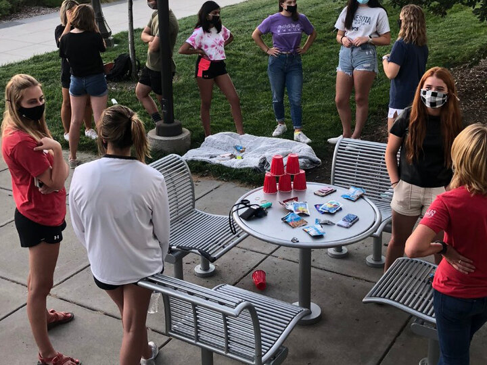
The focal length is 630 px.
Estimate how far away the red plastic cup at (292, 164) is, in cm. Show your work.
Endpoints: (292, 153), (292, 175)
Physical span ≈ 16.7 cm
Span in pixels = 175 - 153 = 22 px
Distance from the camera = focal length · physical span / span in pixels = 630 · 16.7 / 22 = 478.2 cm
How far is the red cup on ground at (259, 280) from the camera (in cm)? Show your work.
Endpoints: (259, 269), (259, 290)
Physical span ≈ 16.9 cm
Span in pixels = 290 - 269 = 21 px
Distance from the camera = focal length · physical span / span in pixels = 630 · 16.9 / 21 = 507.0 cm
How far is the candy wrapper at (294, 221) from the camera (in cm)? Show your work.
Endpoints: (281, 218), (307, 223)
Physical span ≈ 18.4 cm
Span in pixels = √((307 - 281)² + (223 - 218)²) = 26 px
Distance from the camera = focal length · physical span / span in pixels = 630 · 18.4 / 26 = 445.8 cm
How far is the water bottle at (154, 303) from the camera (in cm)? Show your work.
Endpoints: (156, 292), (152, 314)
Physical span ≈ 17.2 cm
Span in pixels = √((156 - 152)² + (314 - 292)²) = 22 px
Distance from the camera = focal length · physical span / span in pixels = 630 · 17.2 / 22 = 492.5 cm
